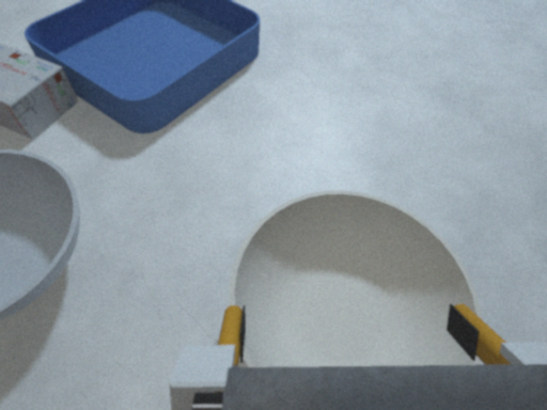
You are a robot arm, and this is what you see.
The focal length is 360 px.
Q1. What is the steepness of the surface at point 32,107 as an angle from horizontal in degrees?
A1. 90

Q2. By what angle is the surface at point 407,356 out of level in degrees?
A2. 39

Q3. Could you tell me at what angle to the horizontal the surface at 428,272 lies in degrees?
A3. 58

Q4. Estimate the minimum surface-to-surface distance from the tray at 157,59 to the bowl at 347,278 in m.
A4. 0.145

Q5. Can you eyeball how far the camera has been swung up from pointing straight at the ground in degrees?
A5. 34

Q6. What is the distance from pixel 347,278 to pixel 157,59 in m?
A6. 0.287

